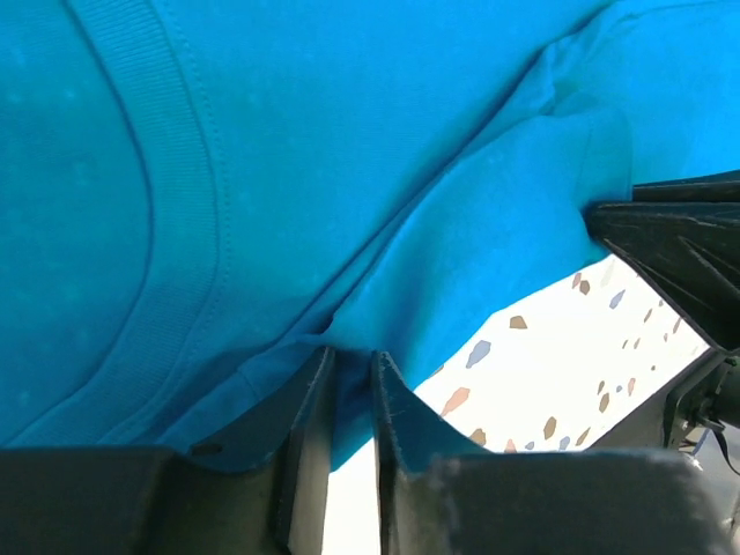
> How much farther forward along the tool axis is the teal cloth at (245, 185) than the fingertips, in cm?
Something like 2.9 cm.
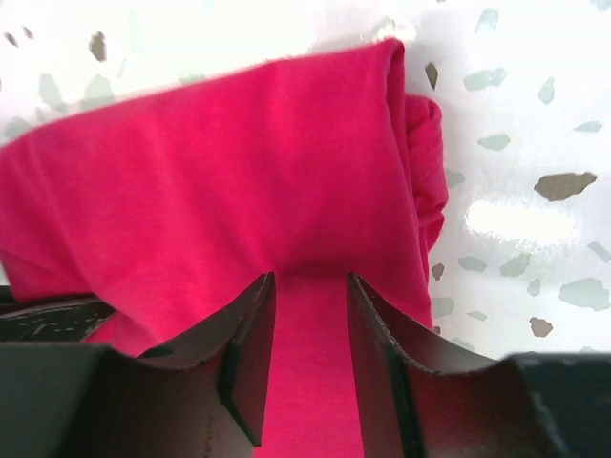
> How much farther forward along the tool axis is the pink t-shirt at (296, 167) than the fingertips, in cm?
Something like 2.7 cm.
